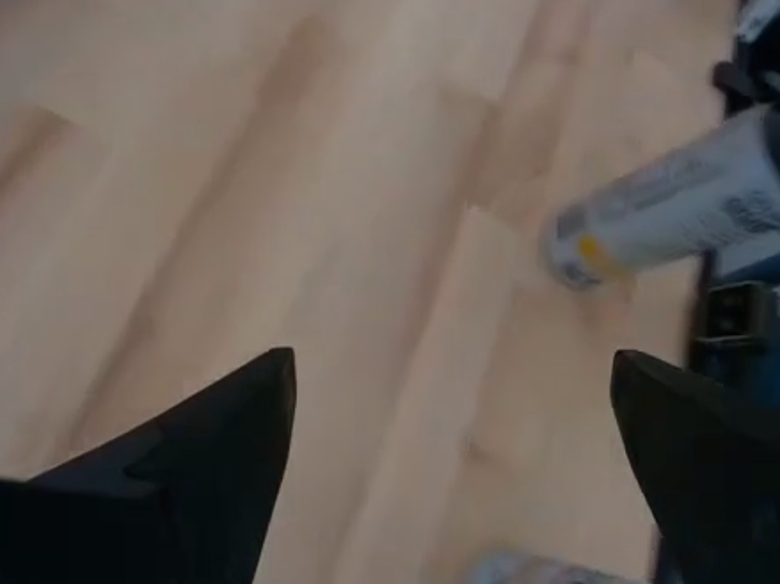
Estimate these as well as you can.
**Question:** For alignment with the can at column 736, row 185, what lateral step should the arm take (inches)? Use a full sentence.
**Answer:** The lateral shift required before the jaws line up with the can at column 736, row 185 is 5.4 inches right.

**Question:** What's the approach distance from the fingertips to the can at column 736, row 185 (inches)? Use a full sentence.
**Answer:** The approach depth from the fingertips to the can at column 736, row 185 is about 6.5 inches.

